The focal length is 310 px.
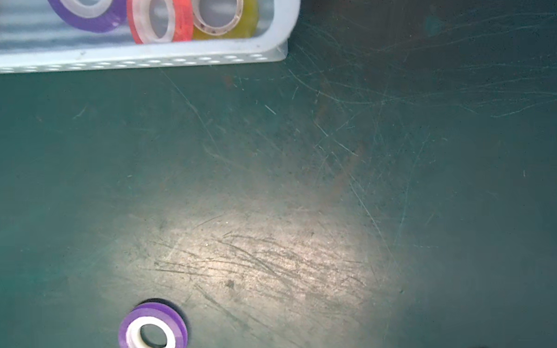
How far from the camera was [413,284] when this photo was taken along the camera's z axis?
0.745 ft

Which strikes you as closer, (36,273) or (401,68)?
(401,68)

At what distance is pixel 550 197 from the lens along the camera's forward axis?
206 millimetres

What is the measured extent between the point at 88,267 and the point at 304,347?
0.182 metres

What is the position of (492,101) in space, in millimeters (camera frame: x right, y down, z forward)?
(148, -46, 205)

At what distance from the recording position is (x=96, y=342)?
0.879 feet

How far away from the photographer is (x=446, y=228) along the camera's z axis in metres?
0.219

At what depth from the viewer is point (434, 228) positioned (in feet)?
0.723

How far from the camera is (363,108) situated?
0.713ft

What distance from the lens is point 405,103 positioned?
213 mm

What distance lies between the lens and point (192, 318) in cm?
25.4

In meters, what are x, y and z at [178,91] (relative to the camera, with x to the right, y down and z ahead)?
(-0.068, -0.053, 0.234)

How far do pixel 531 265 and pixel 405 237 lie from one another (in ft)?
0.324

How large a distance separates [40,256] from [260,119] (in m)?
0.203

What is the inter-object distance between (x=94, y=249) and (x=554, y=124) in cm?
35.0

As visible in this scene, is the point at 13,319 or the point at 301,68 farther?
the point at 13,319

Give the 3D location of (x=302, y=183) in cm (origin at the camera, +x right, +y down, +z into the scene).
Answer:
(1.9, 0.7, 22.9)

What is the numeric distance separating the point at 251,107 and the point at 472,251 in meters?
0.191

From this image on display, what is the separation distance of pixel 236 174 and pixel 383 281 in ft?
0.444

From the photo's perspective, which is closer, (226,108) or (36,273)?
(226,108)

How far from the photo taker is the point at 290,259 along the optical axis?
23.7 centimetres
